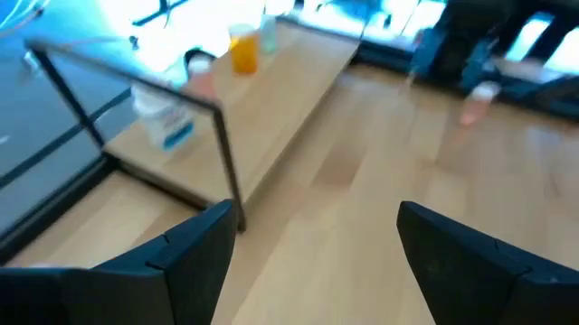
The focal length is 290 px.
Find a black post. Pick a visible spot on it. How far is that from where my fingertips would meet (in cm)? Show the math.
Where the fingertips would meet: pixel (319, 216), depth ≈ 11.0 cm
Black post: pixel (59, 82), depth ≈ 28.3 cm
Forward = object depth - fingertip depth = 28.3 - 11.0 = 17.3 cm
Right of the fingertips ≈ -23.8 cm
Down from the fingertips ≈ -10.0 cm
Distance = sqrt(forward^2 + right^2 + down^2) = sqrt(17.3^2 + (-23.8)^2 + (-10.0)^2) = 31.1 cm
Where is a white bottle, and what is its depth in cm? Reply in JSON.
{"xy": [159, 108], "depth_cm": 30.9}
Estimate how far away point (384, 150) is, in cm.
42.4
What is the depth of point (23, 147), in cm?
148.0
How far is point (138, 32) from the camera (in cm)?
224.7
